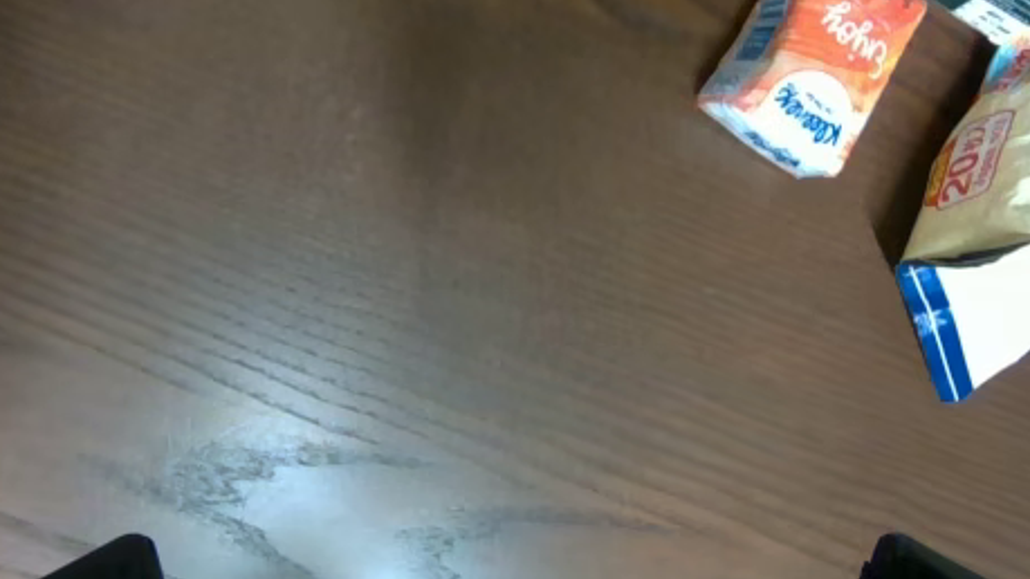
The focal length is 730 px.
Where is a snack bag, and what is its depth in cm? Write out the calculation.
Location: (793, 93)
Opposite edges: (751, 13), (884, 89)
Size in pixels = sqrt((884 - 751)^2 + (89 - 13)^2) = 153 px
Real size: about 5.4 cm
Depth = focal length * real size / size in pixels = 730 * 5.4 / 153 = 25.8 cm
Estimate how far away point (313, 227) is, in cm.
26.4
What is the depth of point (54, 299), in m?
0.255
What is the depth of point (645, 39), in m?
0.272
